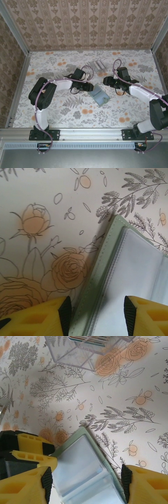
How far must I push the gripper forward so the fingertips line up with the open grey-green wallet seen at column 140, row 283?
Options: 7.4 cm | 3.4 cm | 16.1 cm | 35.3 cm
3.4 cm
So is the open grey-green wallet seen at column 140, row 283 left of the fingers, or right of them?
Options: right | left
right
